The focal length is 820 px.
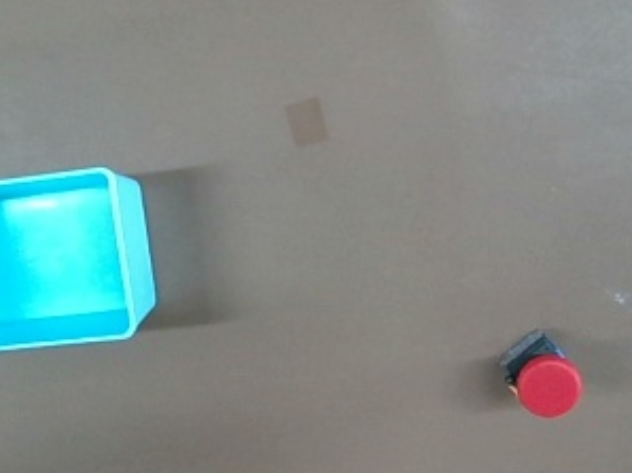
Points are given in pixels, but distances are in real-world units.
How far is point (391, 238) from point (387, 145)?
6.4 centimetres

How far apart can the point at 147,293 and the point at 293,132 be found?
0.490ft

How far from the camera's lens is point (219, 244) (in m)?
0.579

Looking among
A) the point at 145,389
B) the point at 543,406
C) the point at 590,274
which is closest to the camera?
the point at 543,406

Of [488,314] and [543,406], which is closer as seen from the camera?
[543,406]

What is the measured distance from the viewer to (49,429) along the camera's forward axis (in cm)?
60.4

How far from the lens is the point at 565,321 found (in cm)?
55.9

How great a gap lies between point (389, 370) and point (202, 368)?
13.3 centimetres

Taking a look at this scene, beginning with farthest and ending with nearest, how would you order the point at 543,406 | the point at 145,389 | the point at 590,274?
1. the point at 145,389
2. the point at 590,274
3. the point at 543,406

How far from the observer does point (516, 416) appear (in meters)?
0.568

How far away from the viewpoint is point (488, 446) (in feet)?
1.875

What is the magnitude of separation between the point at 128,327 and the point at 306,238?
135 millimetres

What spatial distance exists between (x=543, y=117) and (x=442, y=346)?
0.170 m

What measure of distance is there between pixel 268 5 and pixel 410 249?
0.191 m

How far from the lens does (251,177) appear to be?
1.880 ft

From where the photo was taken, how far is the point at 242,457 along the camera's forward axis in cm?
59.1

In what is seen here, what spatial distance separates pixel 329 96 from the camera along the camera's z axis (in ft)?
1.846

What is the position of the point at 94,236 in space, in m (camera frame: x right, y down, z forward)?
(-0.156, 0.000, 0.587)

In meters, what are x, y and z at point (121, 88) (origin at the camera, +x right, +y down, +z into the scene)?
(-0.134, -0.102, 0.578)

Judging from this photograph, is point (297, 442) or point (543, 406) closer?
point (543, 406)

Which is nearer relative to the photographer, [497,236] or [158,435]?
[497,236]

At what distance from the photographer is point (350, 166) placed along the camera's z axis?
0.565 metres

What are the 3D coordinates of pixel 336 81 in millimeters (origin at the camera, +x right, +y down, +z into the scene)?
(14, -104, 561)
